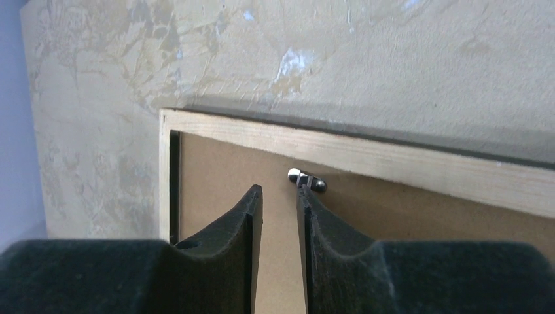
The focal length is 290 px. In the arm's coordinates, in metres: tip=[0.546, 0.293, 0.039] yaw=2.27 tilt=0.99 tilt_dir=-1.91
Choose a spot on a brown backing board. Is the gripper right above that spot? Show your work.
Brown backing board: at (394, 210)
Spot straight below the gripper: (292, 187)
Gap right in the image ≈ 0.055 m
Gap up in the image ≈ -0.004 m
Image right, in the arm's axes = (cos(yaw), sin(yaw)) = (cos(2.27), sin(2.27)) = (-0.644, 0.765)
Image up, in the arm's axes = (-sin(yaw), cos(yaw)) = (-0.765, -0.644)
Move = gap right × image right + gap up × image up = 0.055 × (-0.644, 0.765) + (-0.004) × (-0.765, -0.644) = (-0.032, 0.045) m
Goal = tip + move = (0.546, 0.293) + (-0.032, 0.045) = (0.514, 0.338) m
Distance to move = √((-0.032)² + 0.045²) = 0.055 m
Lined up (within 0.02 m)? 0.055 ≥ 0.02, so no
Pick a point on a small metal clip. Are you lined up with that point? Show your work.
Small metal clip: at (301, 178)
Spot straight below the gripper: (292, 187)
Gap right in the image ≈ 0.007 m
Gap up in the image ≈ 0.006 m
Image right, in the arm's axes = (cos(yaw), sin(yaw)) = (cos(2.27), sin(2.27)) = (-0.644, 0.765)
Image up, in the arm's axes = (-sin(yaw), cos(yaw)) = (-0.765, -0.644)
Move = gap right × image right + gap up × image up = 0.007 × (-0.644, 0.765) + 0.006 × (-0.765, -0.644) = (-0.009, 0.001) m
Goal = tip + move = (0.546, 0.293) + (-0.009, 0.001) = (0.537, 0.294) m
Distance to move = √((-0.009)² + 0.001²) = 0.009 m
Lined up (within 0.02 m)? 0.009 < 0.02, so yes
